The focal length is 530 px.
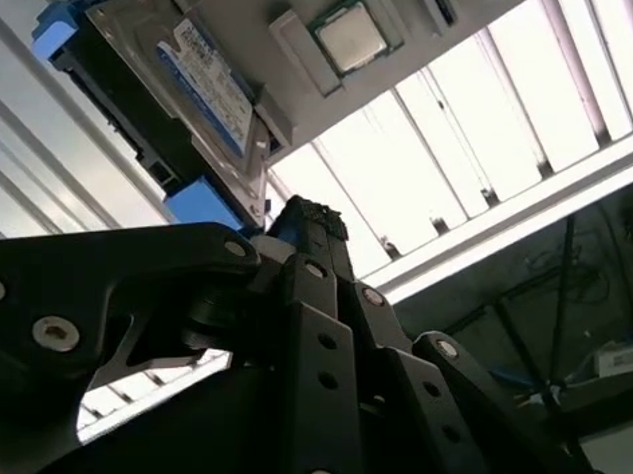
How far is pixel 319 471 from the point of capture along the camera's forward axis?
0.065 metres

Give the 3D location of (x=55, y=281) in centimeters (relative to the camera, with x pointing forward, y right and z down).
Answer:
(7.8, -4.0, 0.7)

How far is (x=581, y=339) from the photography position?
1.544m

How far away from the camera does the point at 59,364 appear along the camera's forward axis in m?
0.066

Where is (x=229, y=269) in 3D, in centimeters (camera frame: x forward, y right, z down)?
(10.5, -1.7, 0.7)

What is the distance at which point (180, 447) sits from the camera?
0.067 metres

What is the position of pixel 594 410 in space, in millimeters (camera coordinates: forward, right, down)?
(1672, 855, 536)

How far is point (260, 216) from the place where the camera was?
22.3 cm

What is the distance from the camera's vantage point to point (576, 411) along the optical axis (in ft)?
5.485

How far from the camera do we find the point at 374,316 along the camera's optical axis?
119mm

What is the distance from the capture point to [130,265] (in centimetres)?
9.0

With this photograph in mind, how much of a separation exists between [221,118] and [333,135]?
13.2 cm

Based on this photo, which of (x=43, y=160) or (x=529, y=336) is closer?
(x=43, y=160)

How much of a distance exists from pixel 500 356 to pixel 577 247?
14.55 inches

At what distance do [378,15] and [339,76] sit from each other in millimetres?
41

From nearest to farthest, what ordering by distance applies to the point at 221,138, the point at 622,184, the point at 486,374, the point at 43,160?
the point at 486,374, the point at 221,138, the point at 43,160, the point at 622,184

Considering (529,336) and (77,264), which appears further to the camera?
(529,336)

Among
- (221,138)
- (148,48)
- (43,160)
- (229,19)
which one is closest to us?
(148,48)

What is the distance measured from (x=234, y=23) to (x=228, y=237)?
9.40 inches

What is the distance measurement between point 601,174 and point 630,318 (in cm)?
133.6

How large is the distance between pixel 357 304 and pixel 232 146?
135 mm

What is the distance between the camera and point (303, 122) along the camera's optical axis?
34.7cm

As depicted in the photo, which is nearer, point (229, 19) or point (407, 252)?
point (229, 19)
